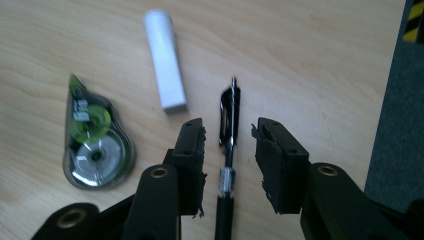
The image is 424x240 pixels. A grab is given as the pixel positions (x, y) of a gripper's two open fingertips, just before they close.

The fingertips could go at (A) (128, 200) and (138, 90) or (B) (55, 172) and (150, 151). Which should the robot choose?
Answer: B

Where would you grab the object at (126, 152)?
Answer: [[57, 135], [141, 120]]

